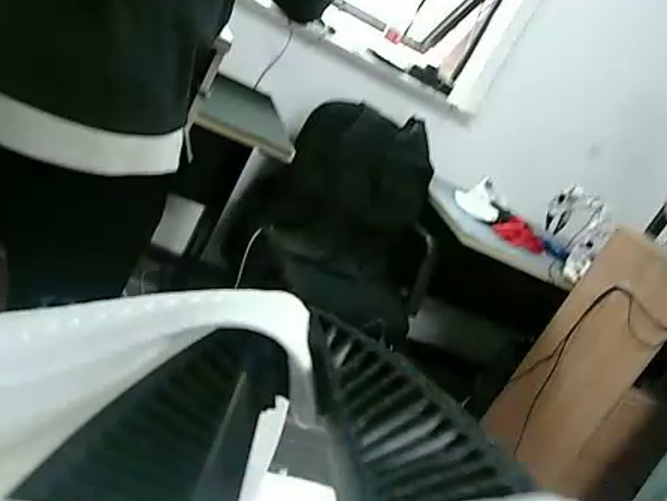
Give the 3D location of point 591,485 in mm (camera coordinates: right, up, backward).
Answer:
(631, -573, -1727)

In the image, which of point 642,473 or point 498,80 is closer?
point 642,473

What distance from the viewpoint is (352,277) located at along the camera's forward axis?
1.88 m

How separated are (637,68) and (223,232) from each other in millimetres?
1481

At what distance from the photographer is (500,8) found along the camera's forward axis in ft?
7.02

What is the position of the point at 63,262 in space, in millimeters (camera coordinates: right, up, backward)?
(-303, -13, -757)

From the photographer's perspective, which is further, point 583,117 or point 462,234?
point 583,117

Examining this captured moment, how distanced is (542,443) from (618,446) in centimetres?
17.7

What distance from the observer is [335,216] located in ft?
6.50

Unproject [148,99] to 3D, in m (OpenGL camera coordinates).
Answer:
(-0.180, 0.147, -0.650)

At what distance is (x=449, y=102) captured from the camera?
223.4 cm

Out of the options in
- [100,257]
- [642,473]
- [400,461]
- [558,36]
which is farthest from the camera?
[558,36]

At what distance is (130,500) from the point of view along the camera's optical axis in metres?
0.09

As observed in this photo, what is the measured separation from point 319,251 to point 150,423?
1.82m

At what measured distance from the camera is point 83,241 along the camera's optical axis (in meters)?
0.74

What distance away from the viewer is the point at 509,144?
91.57 inches

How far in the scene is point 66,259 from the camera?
0.75 m

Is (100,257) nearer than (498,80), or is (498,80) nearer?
(100,257)

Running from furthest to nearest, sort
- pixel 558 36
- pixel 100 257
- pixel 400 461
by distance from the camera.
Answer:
pixel 558 36 → pixel 100 257 → pixel 400 461

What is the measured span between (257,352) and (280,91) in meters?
2.07

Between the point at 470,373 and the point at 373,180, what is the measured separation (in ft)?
2.52

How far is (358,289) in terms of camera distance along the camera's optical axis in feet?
6.04

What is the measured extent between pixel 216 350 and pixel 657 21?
98.12 inches
